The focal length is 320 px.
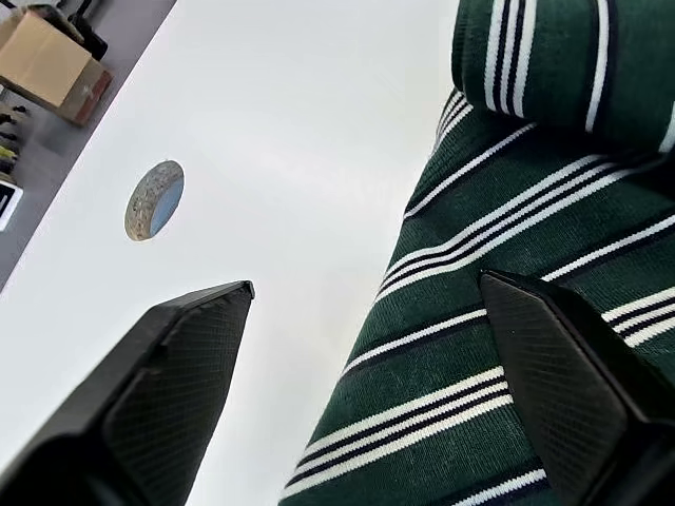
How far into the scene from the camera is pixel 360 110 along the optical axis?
0.178m

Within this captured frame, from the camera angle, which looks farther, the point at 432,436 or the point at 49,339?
the point at 49,339

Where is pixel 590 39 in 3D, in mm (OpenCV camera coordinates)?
(64, -61, 83)

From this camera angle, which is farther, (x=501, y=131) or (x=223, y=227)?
(x=223, y=227)

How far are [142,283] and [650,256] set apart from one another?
25.4cm

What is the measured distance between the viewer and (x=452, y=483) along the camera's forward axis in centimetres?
8.5

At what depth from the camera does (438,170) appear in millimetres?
124

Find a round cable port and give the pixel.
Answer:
[154,199]

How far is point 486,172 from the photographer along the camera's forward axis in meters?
0.113

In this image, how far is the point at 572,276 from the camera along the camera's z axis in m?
0.096

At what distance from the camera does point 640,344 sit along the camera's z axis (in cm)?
8.3

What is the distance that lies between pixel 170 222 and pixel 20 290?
0.634ft

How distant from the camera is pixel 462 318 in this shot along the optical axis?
0.103m

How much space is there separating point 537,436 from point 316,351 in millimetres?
88

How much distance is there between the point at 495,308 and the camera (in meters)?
0.085

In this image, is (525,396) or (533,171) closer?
(525,396)

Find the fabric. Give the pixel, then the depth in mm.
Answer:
[506,233], 108 mm

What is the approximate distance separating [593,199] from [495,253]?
3.2cm

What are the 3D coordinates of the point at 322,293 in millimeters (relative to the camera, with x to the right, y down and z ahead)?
(-12, 11, 148)
